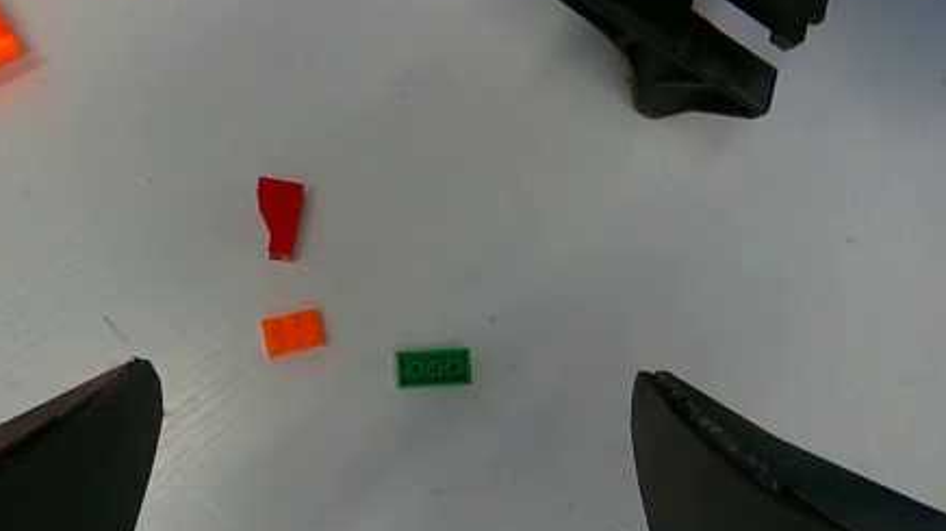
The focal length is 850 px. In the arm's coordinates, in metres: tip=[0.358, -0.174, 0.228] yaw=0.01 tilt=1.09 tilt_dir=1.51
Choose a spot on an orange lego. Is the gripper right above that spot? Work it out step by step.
Orange lego: pixel (291, 332)
Where the gripper would land: (341, 427)
Offset right in the picture ≈ -0.023 m
Offset up in the picture ≈ 0.039 m
Picture right, in the arm's axes = (cos(yaw), sin(yaw)) = (cos(0.01), sin(0.01)) = (1.000, 0.010)
Picture up, in the arm's axes = (-sin(yaw), cos(yaw)) = (-0.010, 1.000)
Move = offset right * picture right + offset up * picture up = -0.023 * (1.000, 0.010) + 0.039 * (-0.010, 1.000) = (-0.023, 0.039) m
Target = tip + move = (0.358, -0.174) + (-0.023, 0.039) = (0.335, -0.135) m
Length of the move = sqrt((-0.023)^2 + 0.039^2) = 0.045 m
Lined up (within 0.02 m)? 0.045 >= 0.02, so no
